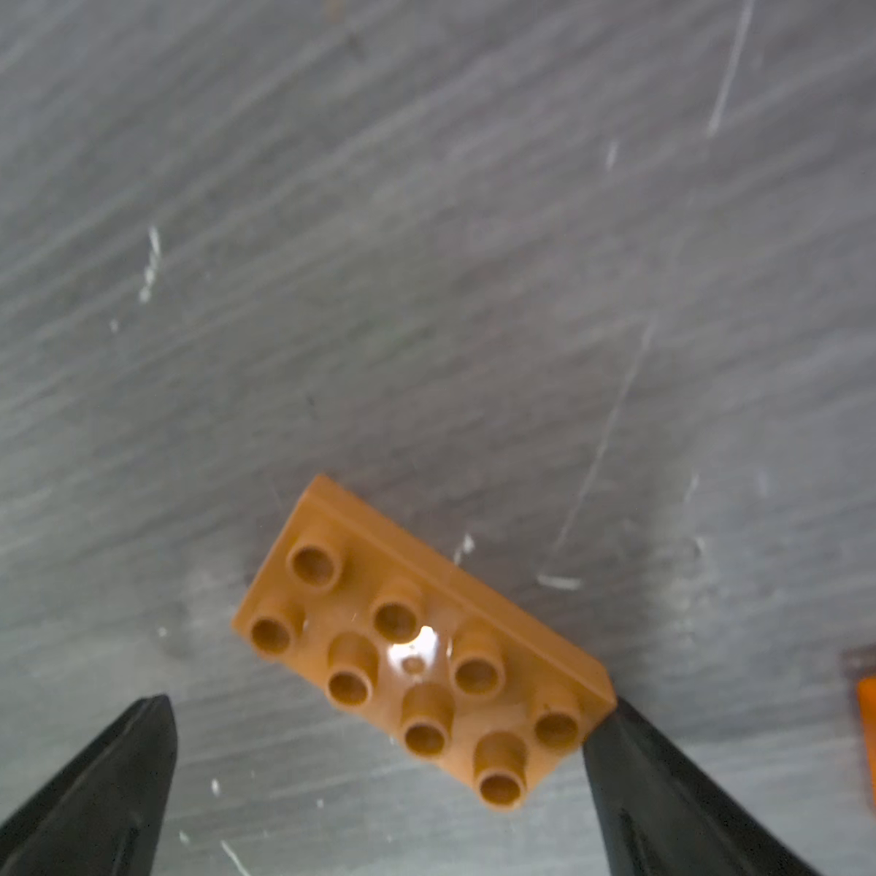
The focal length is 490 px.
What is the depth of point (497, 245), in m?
0.073
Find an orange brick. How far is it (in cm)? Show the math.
Pixel: (422, 652)
Edge pixels: (271, 551), (569, 753)
Apparent size = √((569 - 271)² + (753 - 551)²) = 360 px
Real size ≈ 6.1 cm
Depth = focal length · real size / apparent size = 490 · 6.1 / 360 = 8.3 cm
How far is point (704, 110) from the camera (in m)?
0.064
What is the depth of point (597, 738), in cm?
8.9
